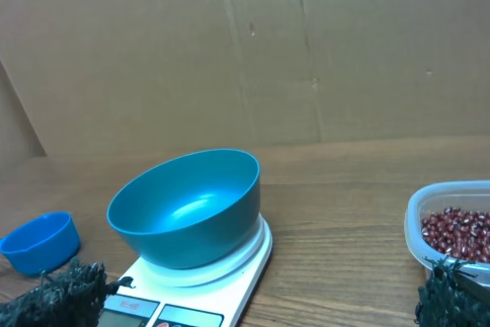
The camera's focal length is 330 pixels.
**the white scale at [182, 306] relative to the jaws, all three axes please**
8.2 cm left, then 18.1 cm down, then 15.2 cm forward

**If the gripper were to line up with the bowl at [182, 213], would it shift left or right?**
left

**Would a 56 cm advance of the TCP along its approach vector fall short of the blue scoop at [41, 245]? Write 1 for yes and 0 for no.**
0

**Could you work out how far sideways the hand has to go to line up with the blue scoop at [41, 245]?**
29.1 cm left

